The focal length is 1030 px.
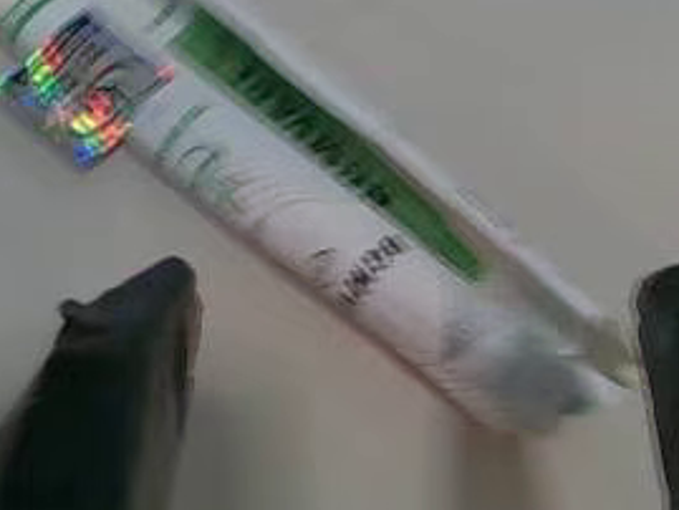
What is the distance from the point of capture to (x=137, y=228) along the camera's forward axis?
15.6 centimetres

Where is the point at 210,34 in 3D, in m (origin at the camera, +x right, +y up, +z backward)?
(-0.022, 0.037, -0.168)

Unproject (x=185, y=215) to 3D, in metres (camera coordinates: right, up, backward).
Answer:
(-0.024, 0.006, -0.159)

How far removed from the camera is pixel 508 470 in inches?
5.65

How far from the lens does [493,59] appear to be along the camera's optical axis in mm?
169

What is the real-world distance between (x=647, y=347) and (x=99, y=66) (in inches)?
3.90

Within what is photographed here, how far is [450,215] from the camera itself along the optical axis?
0.498 ft

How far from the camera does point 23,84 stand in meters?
0.162

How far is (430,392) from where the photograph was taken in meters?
0.150

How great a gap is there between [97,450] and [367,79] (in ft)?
0.339

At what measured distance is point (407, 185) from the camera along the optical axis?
156mm

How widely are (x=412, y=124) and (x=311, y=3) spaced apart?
2.9 centimetres

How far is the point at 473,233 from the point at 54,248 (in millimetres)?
62

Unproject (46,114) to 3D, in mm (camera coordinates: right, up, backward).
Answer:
(-47, 22, -160)

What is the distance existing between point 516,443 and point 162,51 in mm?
82

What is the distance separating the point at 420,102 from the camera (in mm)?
164

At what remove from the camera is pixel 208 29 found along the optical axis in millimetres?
168
